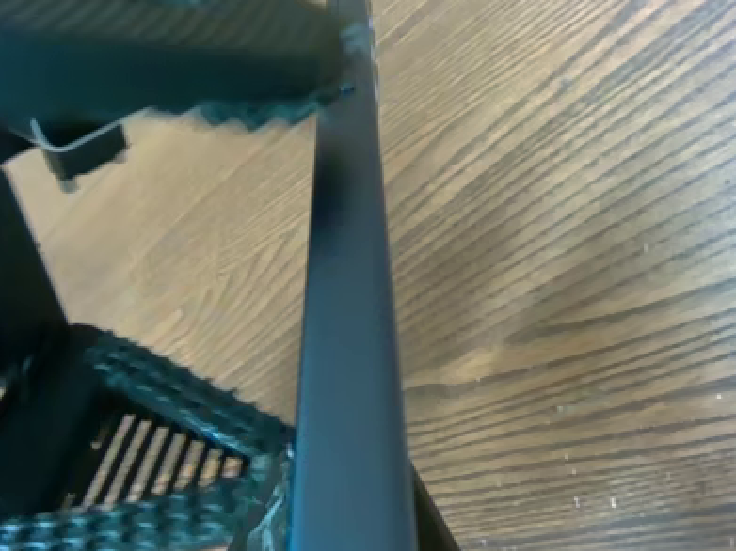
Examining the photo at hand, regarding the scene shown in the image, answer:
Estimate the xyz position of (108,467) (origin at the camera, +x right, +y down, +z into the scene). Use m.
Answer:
(-0.057, 0.042, 0.134)

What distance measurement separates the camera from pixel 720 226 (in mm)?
202

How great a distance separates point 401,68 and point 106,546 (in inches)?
11.82

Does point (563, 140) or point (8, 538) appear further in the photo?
point (563, 140)

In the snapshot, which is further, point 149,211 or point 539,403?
point 149,211

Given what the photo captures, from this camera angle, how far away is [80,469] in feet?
0.441

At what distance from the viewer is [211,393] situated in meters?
0.144

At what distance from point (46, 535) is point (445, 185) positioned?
0.229 m

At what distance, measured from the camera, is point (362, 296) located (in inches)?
3.35

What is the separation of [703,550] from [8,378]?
0.196m

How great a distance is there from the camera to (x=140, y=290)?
1.789 feet

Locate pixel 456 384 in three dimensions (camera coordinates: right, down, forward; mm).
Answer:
(38, 47, 264)

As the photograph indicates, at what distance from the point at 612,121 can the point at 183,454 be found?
0.203m

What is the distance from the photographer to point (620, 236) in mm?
228

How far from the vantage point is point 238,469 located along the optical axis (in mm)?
132

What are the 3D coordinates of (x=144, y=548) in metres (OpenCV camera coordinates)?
(-0.043, 0.053, 0.118)

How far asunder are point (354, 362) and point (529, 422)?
6.86 inches

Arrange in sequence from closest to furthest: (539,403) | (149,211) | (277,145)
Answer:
1. (539,403)
2. (277,145)
3. (149,211)

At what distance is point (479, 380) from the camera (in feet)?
0.841

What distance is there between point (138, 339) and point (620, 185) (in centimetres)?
41.9

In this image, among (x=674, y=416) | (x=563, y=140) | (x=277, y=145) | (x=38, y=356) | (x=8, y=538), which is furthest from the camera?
(x=277, y=145)

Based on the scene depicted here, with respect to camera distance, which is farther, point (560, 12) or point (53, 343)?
point (560, 12)

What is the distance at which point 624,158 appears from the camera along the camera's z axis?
9.24 inches
